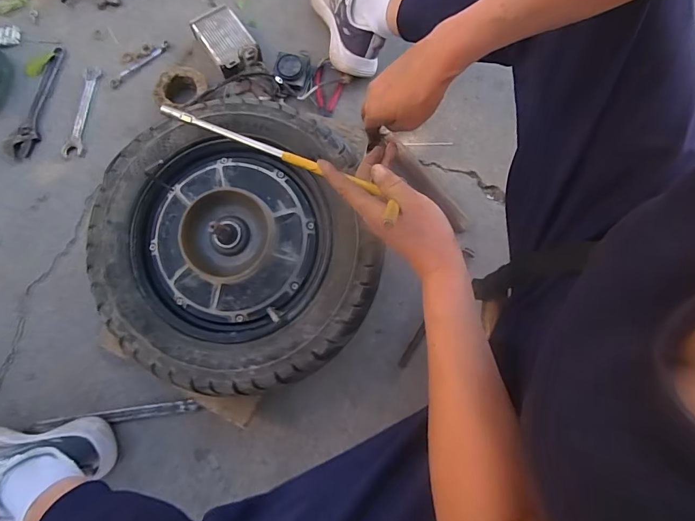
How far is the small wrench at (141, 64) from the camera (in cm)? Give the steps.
Opposite edges: (111, 85), (168, 42)
Actual span parallel to the image plane ≈ 14.3 cm
Apparent span = √((168 - 111)² + (85 - 42)²) = 71 px
Focal length ≈ 410 px
Depth = focal length · actual span / apparent span = 410 · 14.3 / 71 = 82.6 cm
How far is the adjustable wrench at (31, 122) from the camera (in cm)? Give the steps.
Opposite edges: (65, 53), (12, 159)
Actual span parallel to the image plane ≈ 23.2 cm
Apparent span = √((65 - 12)² + (159 - 53)²) = 119 px
Depth = focal length · actual span / apparent span = 410 · 23.2 / 119 = 79.9 cm
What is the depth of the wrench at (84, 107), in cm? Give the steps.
Opposite edges: (97, 68), (70, 158)
Actual span parallel to the image plane ≈ 18.3 cm
Apparent span = √((97 - 70)² + (158 - 68)²) = 94 px
Depth = focal length · actual span / apparent span = 410 · 18.3 / 94 = 79.8 cm
